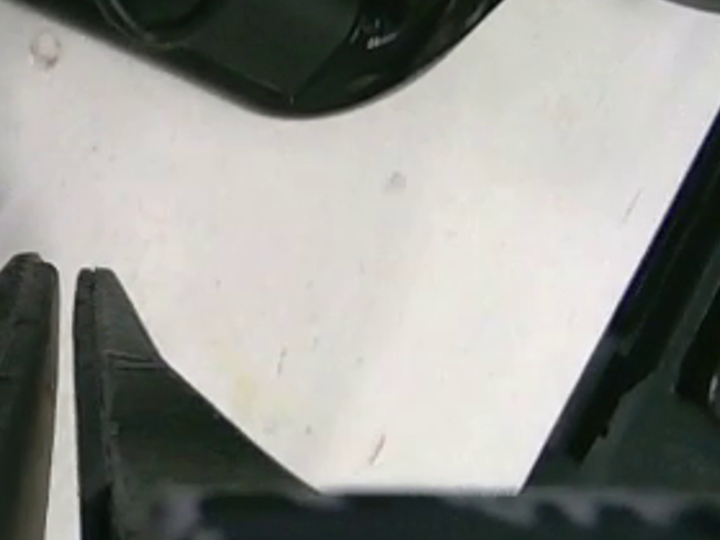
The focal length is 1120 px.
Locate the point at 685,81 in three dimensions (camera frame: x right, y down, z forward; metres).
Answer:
(0.080, -0.049, 0.304)

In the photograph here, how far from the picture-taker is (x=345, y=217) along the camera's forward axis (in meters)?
0.222

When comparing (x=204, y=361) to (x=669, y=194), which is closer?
(x=204, y=361)

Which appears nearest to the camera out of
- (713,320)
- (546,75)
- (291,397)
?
(291,397)

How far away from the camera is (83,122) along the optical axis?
17.1cm

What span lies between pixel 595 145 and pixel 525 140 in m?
0.028

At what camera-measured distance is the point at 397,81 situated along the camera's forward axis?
0.632ft

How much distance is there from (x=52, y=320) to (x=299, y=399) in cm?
9.1

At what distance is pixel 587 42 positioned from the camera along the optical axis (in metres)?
0.269

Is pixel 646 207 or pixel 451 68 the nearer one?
pixel 451 68

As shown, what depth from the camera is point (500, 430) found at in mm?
280

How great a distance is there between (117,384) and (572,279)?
0.665ft

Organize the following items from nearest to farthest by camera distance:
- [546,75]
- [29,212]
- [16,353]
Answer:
[16,353] → [29,212] → [546,75]

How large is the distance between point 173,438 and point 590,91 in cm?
20.6

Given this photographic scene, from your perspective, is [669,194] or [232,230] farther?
[669,194]

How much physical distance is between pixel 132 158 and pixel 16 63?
28 millimetres

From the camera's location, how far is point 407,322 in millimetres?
244

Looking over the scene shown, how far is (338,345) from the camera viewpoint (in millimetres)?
229

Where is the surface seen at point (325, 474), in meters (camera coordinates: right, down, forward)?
(-0.008, 0.041, 0.236)

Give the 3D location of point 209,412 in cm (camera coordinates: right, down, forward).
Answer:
(-1.3, 1.2, 9.5)

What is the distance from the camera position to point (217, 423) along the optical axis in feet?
0.302

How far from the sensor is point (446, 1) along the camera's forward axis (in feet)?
0.604

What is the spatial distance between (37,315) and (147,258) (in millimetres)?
68
